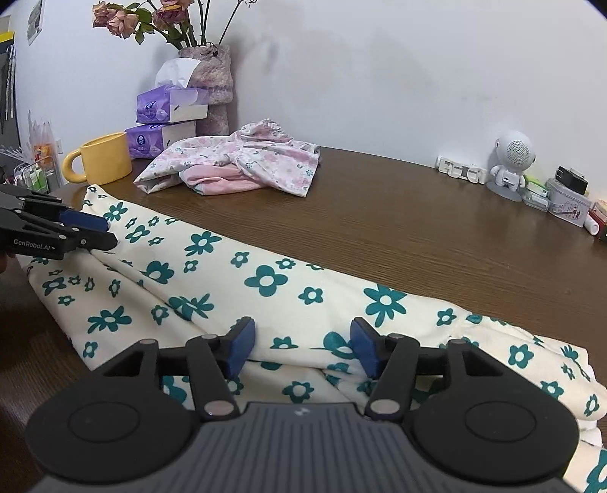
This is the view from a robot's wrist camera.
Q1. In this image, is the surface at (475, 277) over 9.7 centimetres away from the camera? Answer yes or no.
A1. yes

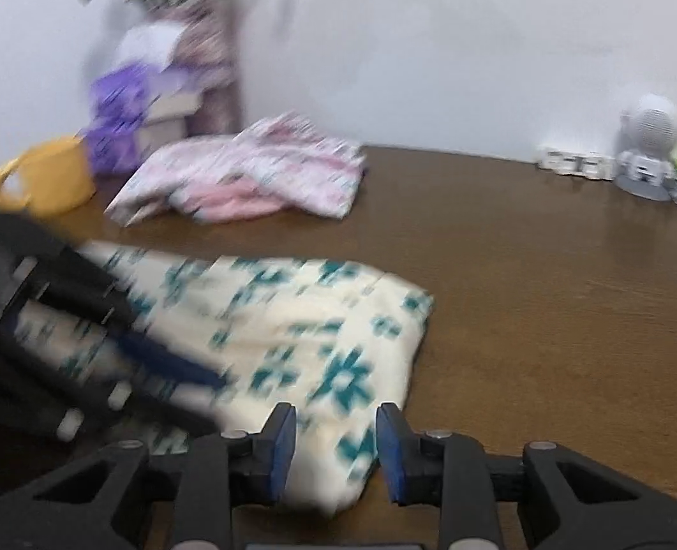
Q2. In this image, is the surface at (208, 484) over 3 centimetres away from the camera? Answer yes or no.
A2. yes

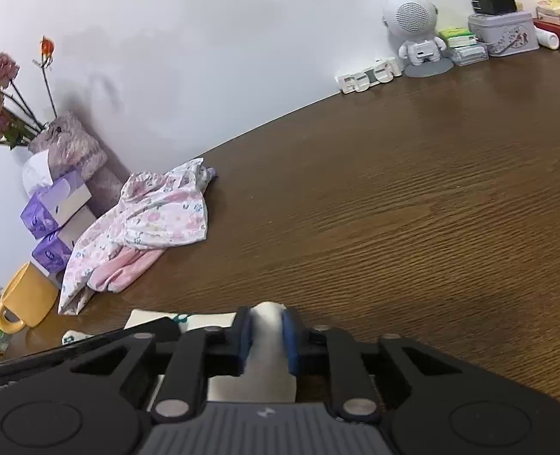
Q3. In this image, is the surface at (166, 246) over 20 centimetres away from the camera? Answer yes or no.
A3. yes

